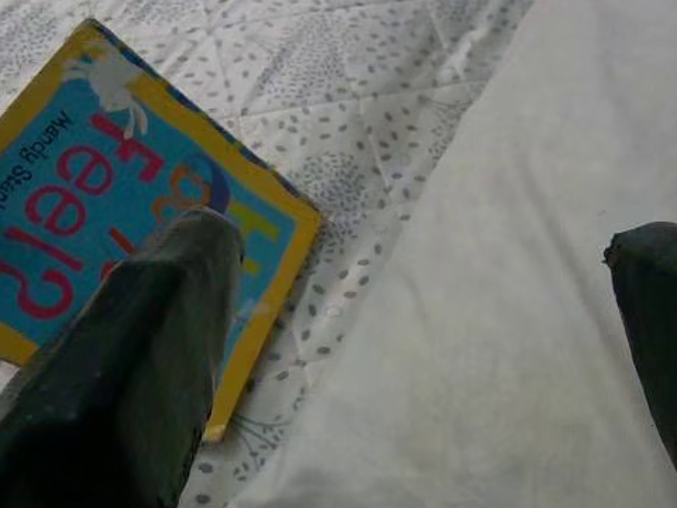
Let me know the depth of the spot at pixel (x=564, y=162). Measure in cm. 27.1 centimeters
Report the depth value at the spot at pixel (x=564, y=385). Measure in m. 0.228 meters
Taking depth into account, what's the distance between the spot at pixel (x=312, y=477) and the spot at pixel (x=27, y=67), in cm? 40.9 centimeters
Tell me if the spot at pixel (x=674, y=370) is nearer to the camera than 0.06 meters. no
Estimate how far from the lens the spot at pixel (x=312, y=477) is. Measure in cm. 27.2 centimeters
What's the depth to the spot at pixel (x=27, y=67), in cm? 48.0 centimeters
